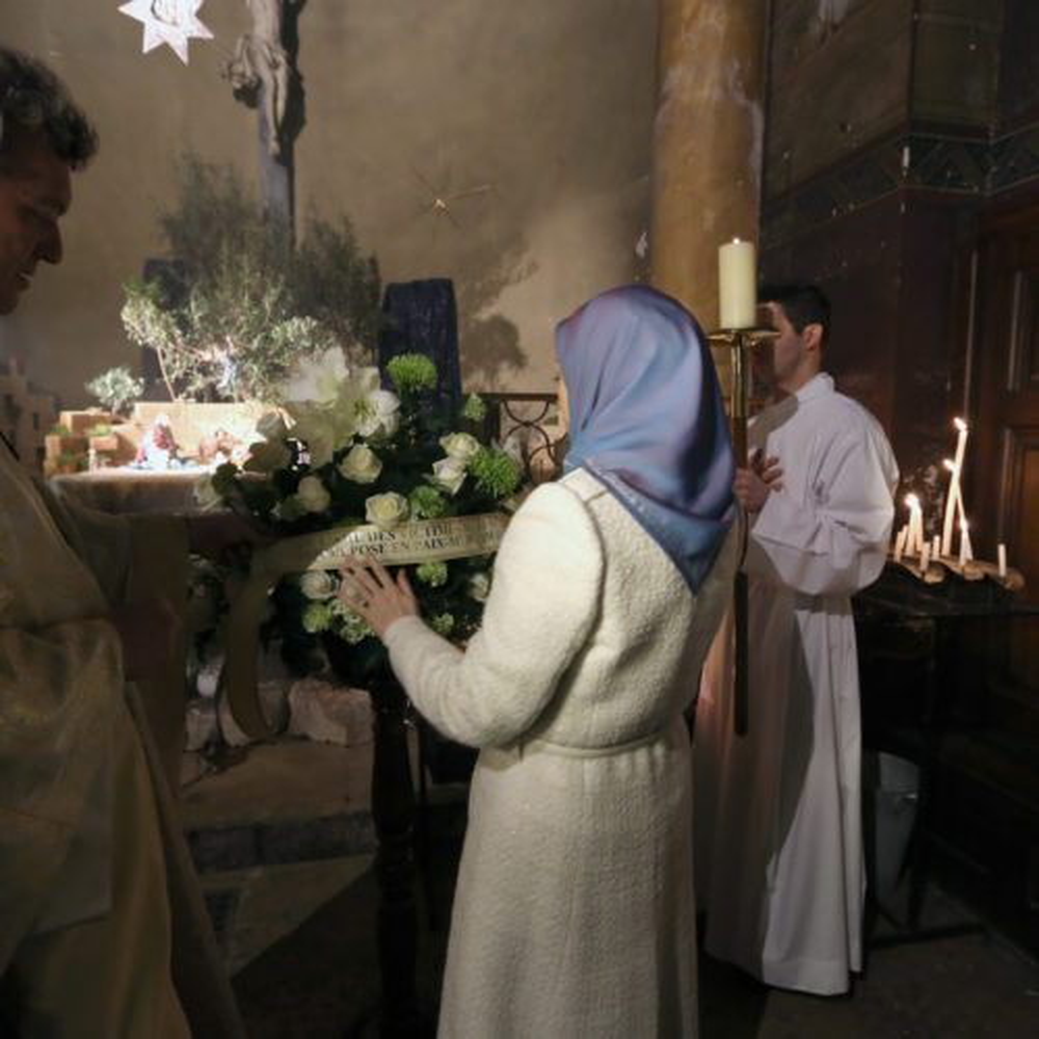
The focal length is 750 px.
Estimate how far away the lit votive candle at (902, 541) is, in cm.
339.9
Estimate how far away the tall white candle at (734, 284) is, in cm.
184.9
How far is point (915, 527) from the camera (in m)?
3.381
